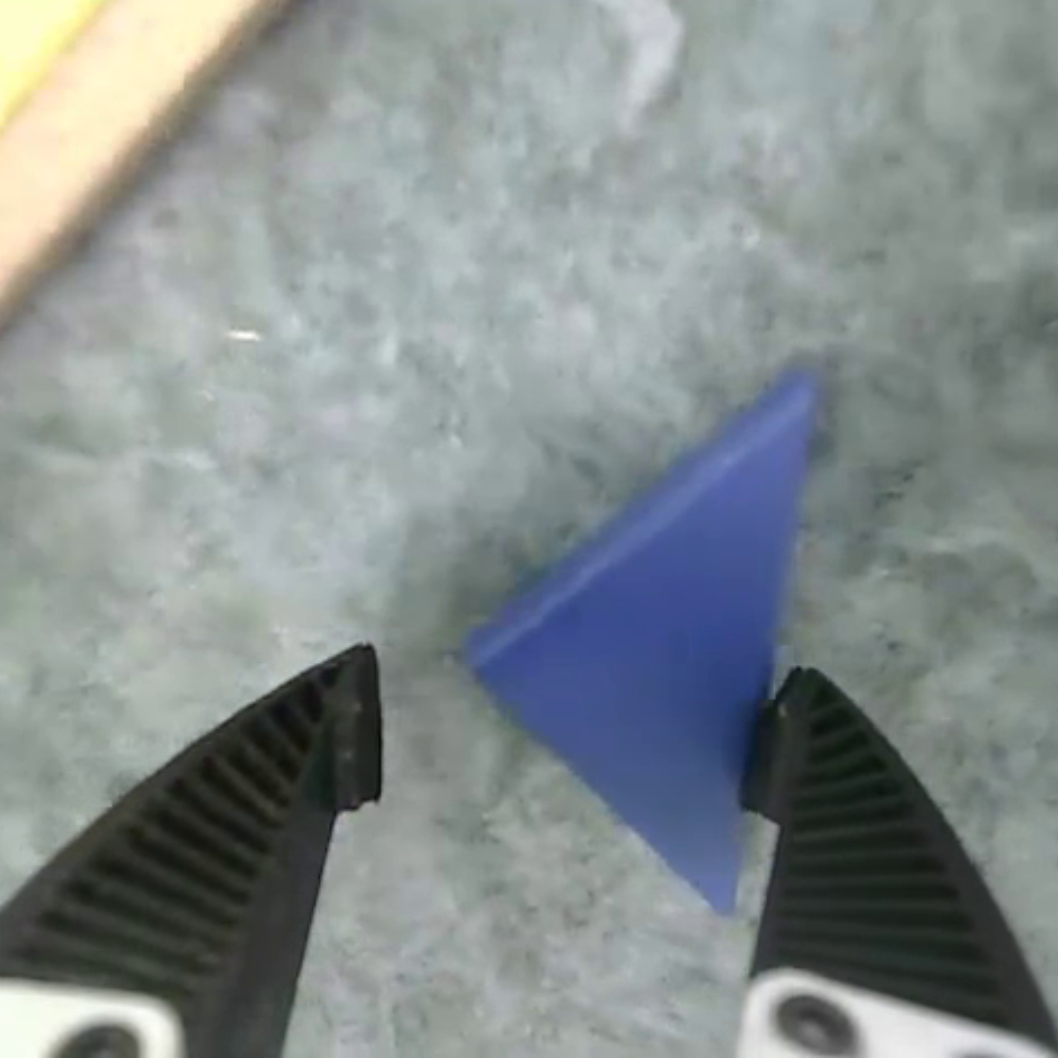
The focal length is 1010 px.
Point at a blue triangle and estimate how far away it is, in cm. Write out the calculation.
Position in the image: (630, 660)
Opposite edges: (515, 598), (774, 642)
Apparent span = √((774 - 515)² + (642 - 598)²) = 263 px
Real span ≈ 3.2 cm
Distance from the camera = focal length × real span / apparent span = 1010 × 3.2 / 263 = 12.3 cm
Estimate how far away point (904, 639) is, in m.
0.14
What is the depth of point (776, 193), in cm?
12.0
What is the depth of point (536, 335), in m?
0.13
